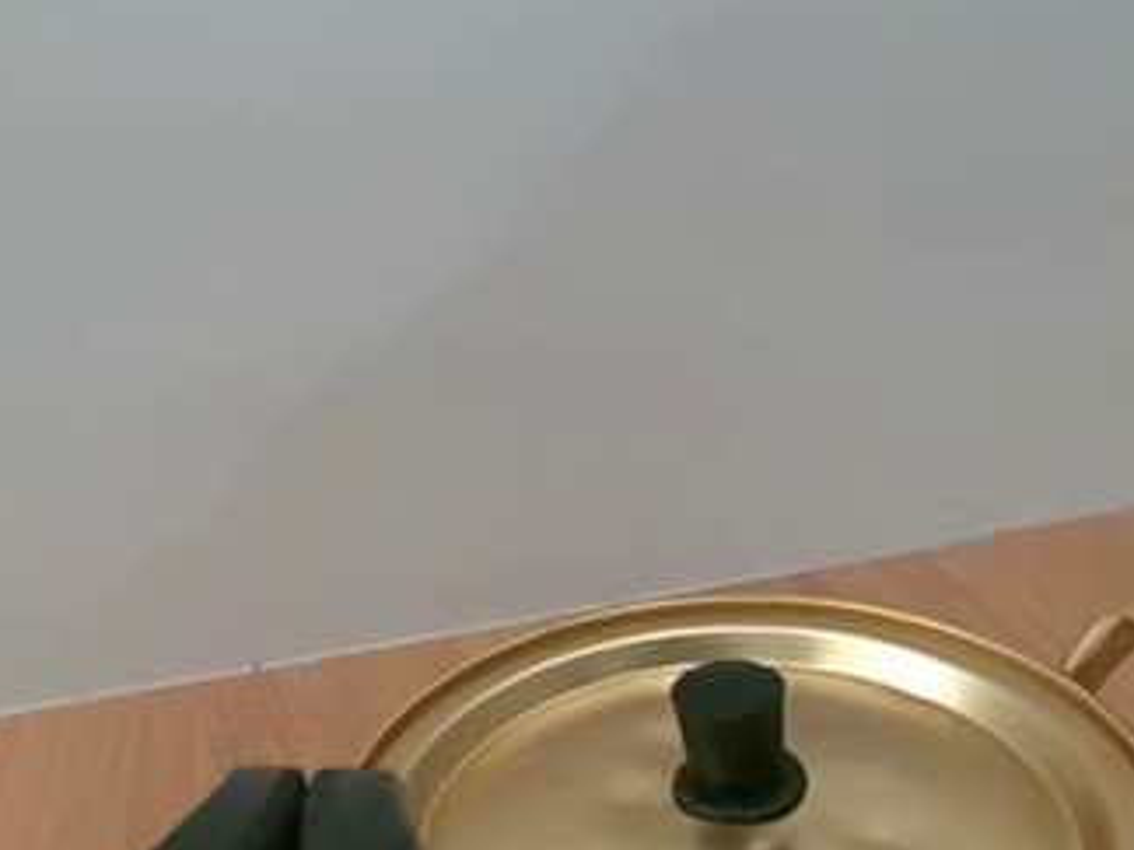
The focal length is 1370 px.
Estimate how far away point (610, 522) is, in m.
0.513
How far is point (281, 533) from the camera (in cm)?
49.6
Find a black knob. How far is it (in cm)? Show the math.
Pixel: (740, 778)
Opposite edges: (740, 662), (740, 823)
Size in pixels = 823 − 662 = 161 px
Real size ≈ 3.2 cm
Distance from the camera = focal length × real size / size in pixels = 1370 × 3.2 / 161 = 27.2 cm
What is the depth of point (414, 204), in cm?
45.9
